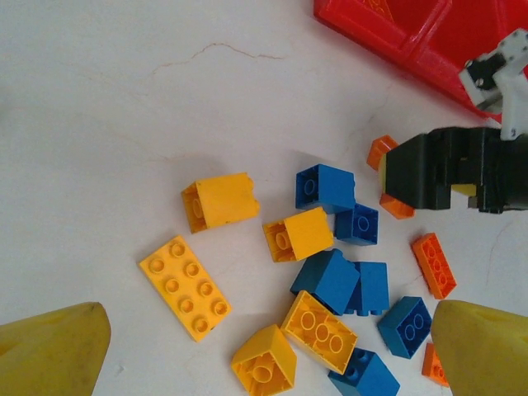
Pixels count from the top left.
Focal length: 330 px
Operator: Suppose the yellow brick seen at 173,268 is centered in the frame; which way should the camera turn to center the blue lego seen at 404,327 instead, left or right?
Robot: right
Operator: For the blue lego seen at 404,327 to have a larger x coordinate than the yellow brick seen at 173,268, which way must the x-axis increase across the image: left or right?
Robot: right
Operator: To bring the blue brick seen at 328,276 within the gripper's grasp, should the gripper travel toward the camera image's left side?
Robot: no
